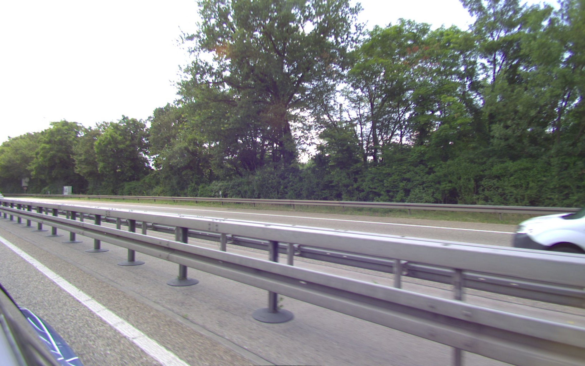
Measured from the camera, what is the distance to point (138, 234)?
41.5 ft

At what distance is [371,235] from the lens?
1101 cm

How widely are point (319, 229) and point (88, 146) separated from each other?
171 ft

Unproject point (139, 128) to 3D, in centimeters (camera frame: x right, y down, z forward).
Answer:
(-2296, -801, 4703)

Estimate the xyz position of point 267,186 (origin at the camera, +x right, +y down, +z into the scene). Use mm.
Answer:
(-1722, 362, 26053)

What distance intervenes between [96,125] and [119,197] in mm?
15603

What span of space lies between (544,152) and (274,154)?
87.8 ft

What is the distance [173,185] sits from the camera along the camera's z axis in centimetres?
3463

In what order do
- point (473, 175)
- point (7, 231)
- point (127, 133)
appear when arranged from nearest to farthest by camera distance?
1. point (7, 231)
2. point (473, 175)
3. point (127, 133)

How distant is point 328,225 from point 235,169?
71.0 ft

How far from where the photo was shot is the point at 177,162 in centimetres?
3424

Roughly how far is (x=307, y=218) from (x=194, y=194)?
19.8m

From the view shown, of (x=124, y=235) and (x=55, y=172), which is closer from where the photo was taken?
(x=124, y=235)

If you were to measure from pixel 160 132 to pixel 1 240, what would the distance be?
30.7m

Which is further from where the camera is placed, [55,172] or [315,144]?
[55,172]

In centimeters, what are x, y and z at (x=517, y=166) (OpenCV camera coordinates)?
(1130, -75, 1496)

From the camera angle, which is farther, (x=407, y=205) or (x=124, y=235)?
(x=407, y=205)

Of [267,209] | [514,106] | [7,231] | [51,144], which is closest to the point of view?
[7,231]

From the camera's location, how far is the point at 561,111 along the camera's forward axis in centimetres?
1369

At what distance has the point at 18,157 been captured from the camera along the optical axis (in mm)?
73499

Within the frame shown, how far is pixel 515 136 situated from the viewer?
1538 centimetres

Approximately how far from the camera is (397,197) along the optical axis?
62.3 ft

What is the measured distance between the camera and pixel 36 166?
69512 millimetres
